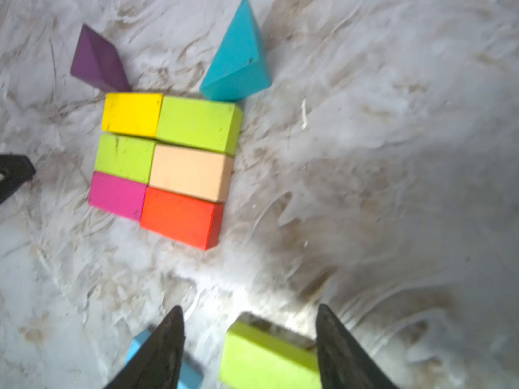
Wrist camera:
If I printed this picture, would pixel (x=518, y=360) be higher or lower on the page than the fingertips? lower
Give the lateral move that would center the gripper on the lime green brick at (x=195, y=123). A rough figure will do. left 39 mm
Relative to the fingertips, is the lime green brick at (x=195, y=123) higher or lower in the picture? higher
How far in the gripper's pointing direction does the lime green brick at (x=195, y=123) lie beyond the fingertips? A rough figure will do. 91 mm
